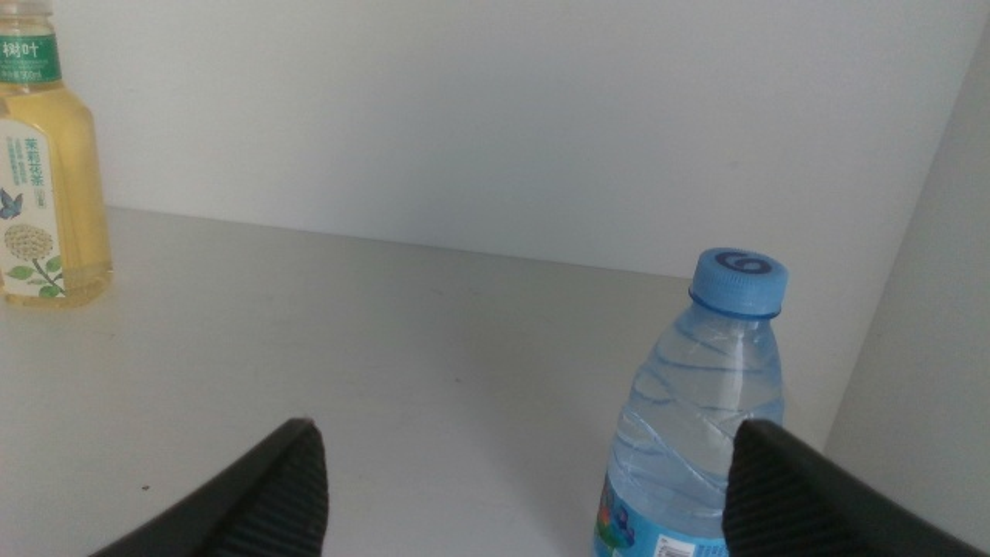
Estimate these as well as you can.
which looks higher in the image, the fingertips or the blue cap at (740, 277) the blue cap at (740, 277)
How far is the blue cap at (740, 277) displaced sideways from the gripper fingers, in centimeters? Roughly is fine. right by 8 cm
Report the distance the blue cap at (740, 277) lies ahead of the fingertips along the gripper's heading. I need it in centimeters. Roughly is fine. around 12 cm
